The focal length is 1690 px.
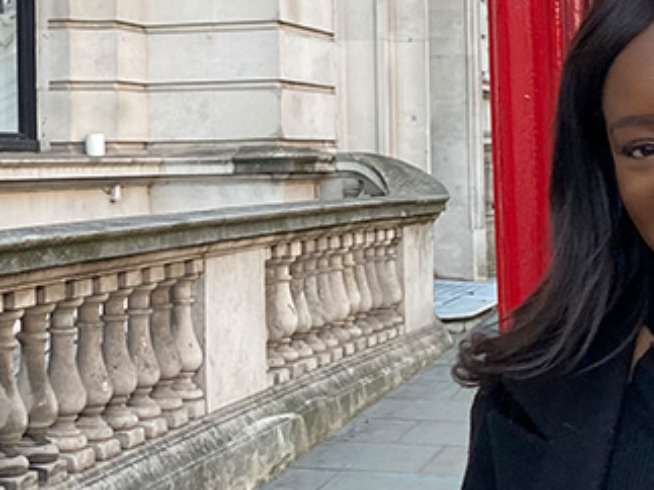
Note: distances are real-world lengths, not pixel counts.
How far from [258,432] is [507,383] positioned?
621 cm

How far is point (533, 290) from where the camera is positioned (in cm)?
217

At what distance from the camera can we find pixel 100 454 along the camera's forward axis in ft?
21.2

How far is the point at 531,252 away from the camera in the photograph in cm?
234

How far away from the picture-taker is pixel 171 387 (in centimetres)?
741

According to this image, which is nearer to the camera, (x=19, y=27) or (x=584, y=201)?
(x=584, y=201)

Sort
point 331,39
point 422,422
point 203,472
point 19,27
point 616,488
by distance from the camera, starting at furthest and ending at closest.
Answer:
point 331,39 → point 19,27 → point 422,422 → point 203,472 → point 616,488

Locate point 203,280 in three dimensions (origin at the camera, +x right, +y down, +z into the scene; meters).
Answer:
(-0.56, 0.16, 7.62)

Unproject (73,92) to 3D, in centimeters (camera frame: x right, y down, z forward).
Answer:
(-204, -123, 1360)

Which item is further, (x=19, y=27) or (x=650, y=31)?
(x=19, y=27)

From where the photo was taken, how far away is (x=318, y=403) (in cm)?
926

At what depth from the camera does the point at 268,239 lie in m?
8.60

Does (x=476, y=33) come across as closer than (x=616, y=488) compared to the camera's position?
No

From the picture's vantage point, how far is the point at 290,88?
14714 mm

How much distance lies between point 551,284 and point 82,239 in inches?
168

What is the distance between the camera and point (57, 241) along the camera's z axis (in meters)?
5.90

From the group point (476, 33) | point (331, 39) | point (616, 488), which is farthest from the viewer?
point (476, 33)

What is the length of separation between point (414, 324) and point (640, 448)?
1036 cm

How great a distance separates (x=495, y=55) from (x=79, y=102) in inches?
453

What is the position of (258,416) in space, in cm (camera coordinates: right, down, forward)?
(-34, 84, 829)

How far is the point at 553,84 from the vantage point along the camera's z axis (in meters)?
2.38

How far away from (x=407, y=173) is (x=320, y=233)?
5122 millimetres

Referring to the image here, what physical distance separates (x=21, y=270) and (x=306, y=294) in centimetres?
424
